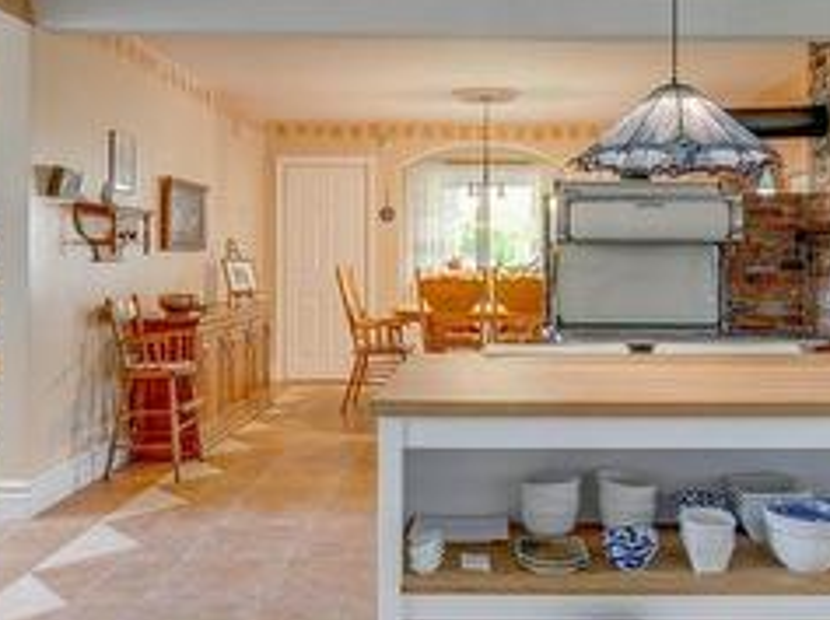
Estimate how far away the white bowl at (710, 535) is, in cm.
179.8
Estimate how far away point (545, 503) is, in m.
1.942
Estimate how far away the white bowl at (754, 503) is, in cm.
202.3
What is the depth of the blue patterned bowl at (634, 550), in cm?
180.9
